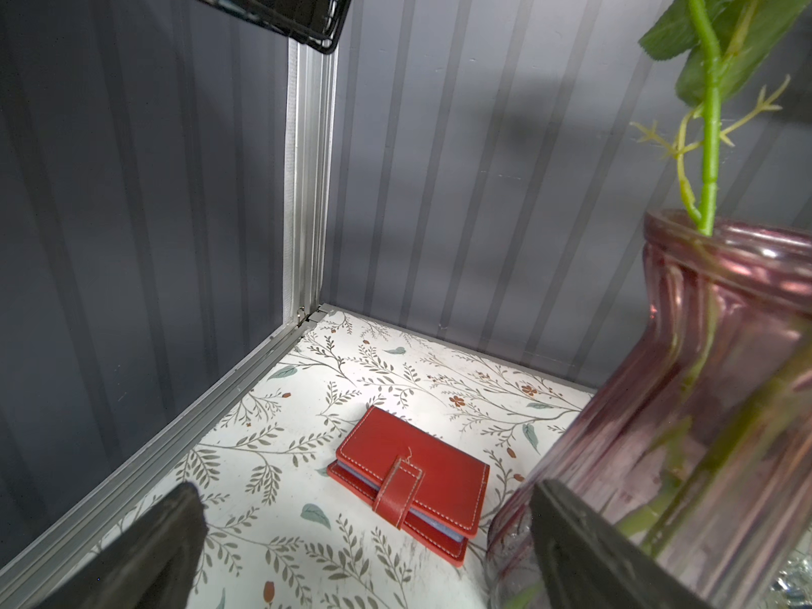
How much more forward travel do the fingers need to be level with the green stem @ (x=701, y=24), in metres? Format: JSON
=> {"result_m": 0.113}
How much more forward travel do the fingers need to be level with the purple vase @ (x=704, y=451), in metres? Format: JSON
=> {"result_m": 0.022}
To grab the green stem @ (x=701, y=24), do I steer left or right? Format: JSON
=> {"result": "right"}
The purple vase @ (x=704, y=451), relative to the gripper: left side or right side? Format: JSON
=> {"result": "right"}
